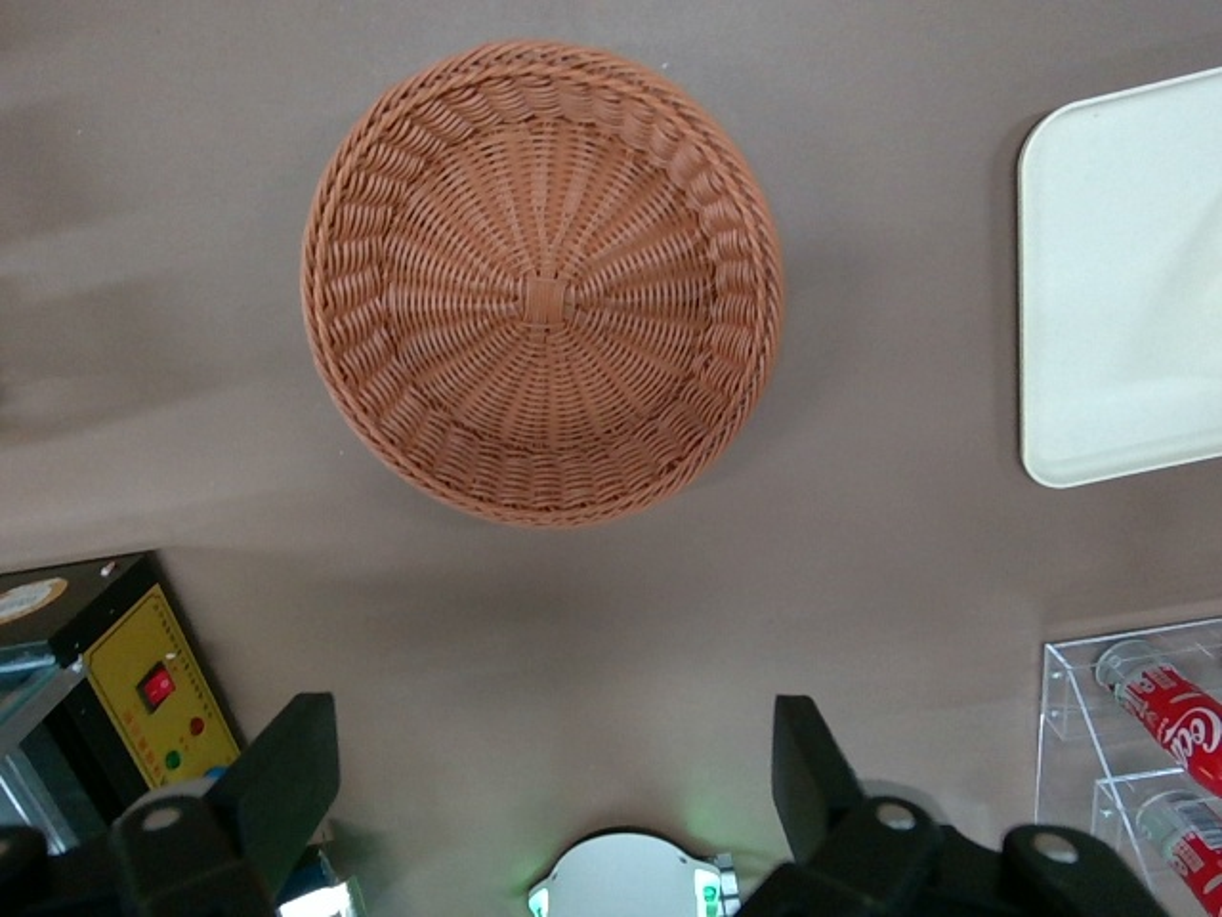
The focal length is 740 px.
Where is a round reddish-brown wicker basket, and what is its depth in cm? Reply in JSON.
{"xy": [541, 262], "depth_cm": 47.9}
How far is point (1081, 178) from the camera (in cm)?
47.4
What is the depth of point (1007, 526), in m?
0.58
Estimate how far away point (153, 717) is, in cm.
53.9
